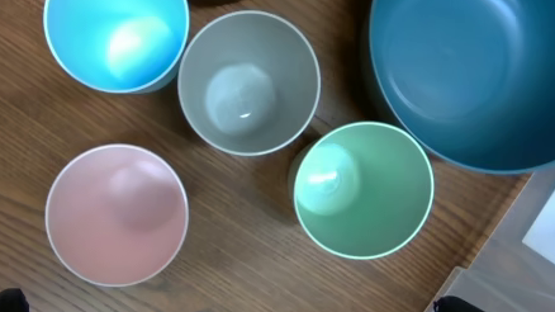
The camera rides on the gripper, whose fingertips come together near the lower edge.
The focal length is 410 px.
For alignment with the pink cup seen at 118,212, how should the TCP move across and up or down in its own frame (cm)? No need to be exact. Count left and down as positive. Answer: [8, 9]
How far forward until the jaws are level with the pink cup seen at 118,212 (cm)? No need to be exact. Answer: 18
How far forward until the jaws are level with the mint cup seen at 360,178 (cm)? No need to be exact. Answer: 20
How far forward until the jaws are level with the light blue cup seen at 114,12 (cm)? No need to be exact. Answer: 23
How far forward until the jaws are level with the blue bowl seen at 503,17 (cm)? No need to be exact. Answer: 25
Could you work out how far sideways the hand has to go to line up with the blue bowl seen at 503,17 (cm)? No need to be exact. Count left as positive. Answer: -20
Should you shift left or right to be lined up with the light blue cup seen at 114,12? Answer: left
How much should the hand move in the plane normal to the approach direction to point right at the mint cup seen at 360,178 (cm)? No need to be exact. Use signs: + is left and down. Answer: [-9, 7]
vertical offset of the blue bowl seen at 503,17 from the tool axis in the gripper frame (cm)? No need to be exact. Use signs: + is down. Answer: -4
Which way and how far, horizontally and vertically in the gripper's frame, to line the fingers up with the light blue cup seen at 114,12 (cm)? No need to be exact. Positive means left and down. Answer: [8, -4]
